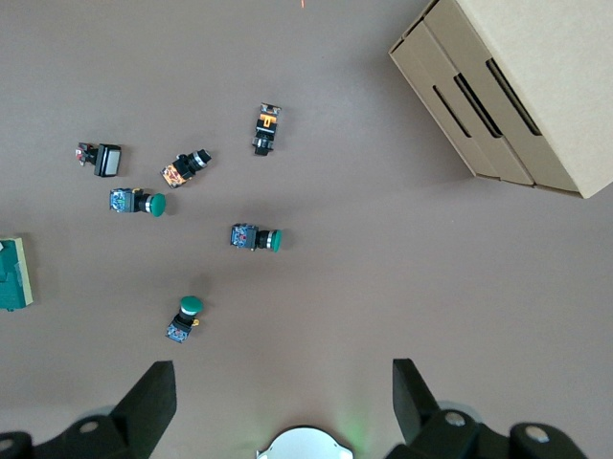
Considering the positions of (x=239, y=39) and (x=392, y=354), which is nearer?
(x=239, y=39)

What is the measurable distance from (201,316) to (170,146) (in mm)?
298

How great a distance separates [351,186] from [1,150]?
1.868ft

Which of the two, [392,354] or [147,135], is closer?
[147,135]

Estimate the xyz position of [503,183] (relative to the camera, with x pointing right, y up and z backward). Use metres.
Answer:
(0.318, 0.079, -0.603)

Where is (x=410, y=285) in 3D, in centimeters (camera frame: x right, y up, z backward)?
(17.7, -9.5, -64.6)

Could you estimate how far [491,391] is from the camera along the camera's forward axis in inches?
27.31

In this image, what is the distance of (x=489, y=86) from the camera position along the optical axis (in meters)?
0.37

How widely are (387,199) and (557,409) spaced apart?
534 mm

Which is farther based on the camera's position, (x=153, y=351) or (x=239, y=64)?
(x=153, y=351)

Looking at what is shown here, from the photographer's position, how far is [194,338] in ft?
2.20

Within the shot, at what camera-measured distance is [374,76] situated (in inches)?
22.28

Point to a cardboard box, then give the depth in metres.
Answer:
(517, 85), 0.333 metres

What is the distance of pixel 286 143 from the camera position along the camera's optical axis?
59.0 centimetres

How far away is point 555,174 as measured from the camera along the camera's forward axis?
37.4 cm

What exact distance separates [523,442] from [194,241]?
590 mm

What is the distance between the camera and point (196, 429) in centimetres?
71.5

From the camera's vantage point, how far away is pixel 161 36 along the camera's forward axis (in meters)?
0.55
